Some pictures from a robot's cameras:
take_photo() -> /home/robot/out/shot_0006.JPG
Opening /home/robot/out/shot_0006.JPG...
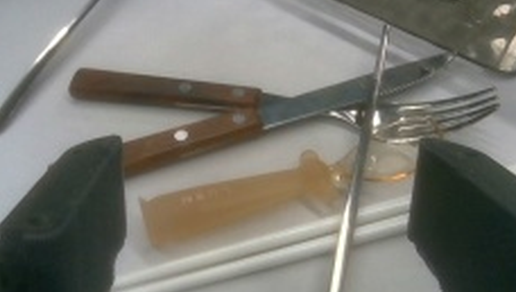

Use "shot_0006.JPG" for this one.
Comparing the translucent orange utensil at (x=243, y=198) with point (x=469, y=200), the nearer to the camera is point (x=469, y=200).
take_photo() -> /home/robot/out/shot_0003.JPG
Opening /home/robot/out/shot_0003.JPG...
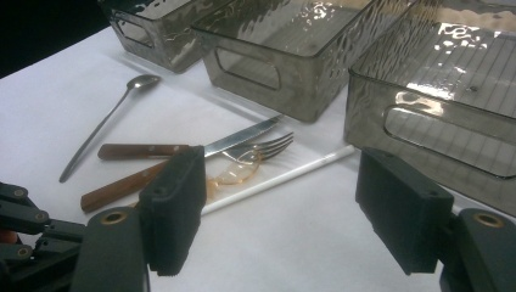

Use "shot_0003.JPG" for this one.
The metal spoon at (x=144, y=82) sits 13.7 inches from the camera.
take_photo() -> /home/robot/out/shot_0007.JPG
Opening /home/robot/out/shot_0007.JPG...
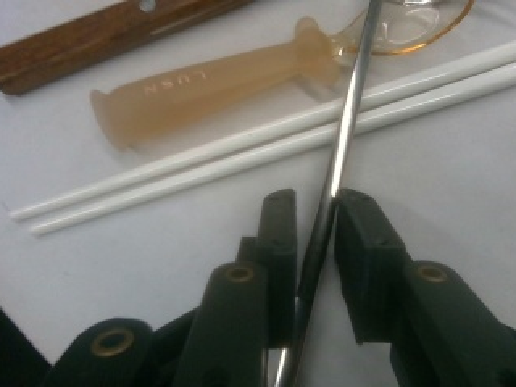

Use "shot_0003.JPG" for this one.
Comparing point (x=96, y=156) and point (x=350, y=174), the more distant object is point (x=96, y=156).
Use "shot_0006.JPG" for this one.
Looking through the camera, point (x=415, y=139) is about 8.9 inches away.
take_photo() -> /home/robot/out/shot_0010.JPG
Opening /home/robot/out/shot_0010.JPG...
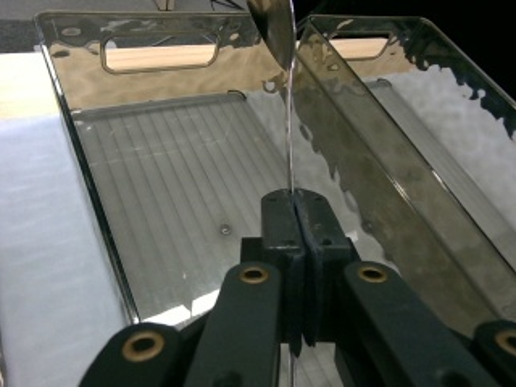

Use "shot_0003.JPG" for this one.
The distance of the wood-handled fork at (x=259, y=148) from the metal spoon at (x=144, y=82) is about 7.9 inches.
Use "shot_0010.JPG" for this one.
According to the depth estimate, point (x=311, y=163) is 10.2 inches from the camera.
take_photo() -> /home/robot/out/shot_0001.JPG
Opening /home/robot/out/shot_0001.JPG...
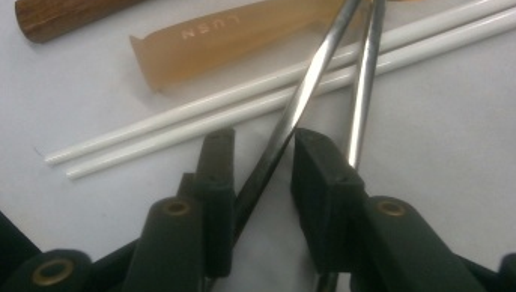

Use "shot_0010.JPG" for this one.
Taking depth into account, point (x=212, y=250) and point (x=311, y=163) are 3.8 inches apart.
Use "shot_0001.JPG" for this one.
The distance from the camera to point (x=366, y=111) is 4.6 inches.
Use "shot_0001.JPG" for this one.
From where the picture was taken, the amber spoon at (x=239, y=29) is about 4.2 inches away.
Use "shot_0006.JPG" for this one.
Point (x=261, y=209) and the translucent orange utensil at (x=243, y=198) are 0.4 inches apart.
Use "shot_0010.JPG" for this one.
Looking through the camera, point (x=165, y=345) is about 2.2 inches away.
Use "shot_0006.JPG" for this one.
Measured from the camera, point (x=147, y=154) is 8.4 inches away.
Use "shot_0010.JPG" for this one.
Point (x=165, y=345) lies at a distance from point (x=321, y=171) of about 8.2 inches.
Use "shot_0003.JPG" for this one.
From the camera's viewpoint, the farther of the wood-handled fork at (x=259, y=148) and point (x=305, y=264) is the wood-handled fork at (x=259, y=148).
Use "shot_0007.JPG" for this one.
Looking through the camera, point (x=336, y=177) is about 4.5 inches away.
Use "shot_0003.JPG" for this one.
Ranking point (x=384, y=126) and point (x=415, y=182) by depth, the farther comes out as point (x=384, y=126).
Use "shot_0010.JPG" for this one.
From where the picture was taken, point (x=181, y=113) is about 11.2 inches away.
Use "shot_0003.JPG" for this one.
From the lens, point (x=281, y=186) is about 8.9 inches away.
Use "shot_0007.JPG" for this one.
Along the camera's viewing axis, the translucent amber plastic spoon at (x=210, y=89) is 4.5 inches out.
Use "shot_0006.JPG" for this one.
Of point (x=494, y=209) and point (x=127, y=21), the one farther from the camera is point (x=127, y=21).
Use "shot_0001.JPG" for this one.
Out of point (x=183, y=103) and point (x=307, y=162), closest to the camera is point (x=307, y=162).
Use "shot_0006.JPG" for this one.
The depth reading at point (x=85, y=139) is 9.2 inches.
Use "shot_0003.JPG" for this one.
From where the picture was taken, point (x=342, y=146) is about 9.6 inches away.
